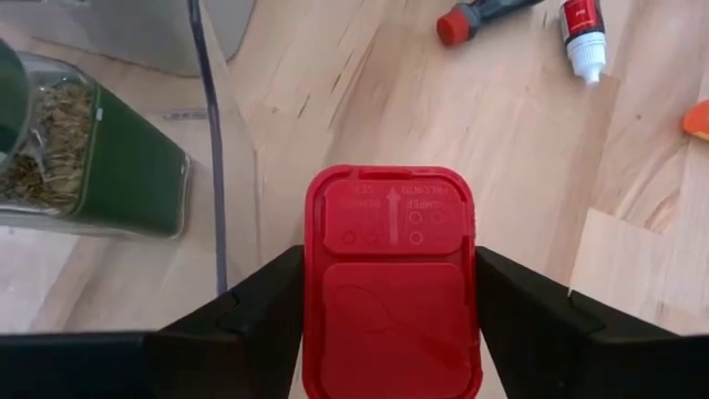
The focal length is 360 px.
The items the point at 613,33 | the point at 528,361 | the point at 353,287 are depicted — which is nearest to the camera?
the point at 528,361

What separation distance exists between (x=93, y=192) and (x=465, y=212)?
0.11 metres

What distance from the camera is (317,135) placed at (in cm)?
18.5

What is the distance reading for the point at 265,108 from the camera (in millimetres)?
186

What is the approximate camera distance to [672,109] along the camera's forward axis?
0.671 ft

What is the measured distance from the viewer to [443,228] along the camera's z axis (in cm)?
9.7

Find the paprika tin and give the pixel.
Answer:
[389,282]

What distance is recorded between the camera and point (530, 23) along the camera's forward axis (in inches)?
8.13

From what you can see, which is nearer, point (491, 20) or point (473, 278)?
point (473, 278)

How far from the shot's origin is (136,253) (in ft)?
0.55

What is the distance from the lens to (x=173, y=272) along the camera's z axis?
168 millimetres

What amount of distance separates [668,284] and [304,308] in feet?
0.66

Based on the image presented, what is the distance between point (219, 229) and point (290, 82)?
0.08 m

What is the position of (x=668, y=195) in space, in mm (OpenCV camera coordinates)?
(171, -4, 195)

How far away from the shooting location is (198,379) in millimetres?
47

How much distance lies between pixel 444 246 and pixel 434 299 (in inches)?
0.56

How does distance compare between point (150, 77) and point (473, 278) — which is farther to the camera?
point (150, 77)

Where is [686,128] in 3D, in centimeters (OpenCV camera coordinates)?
(18.3, -4.2, 19.8)
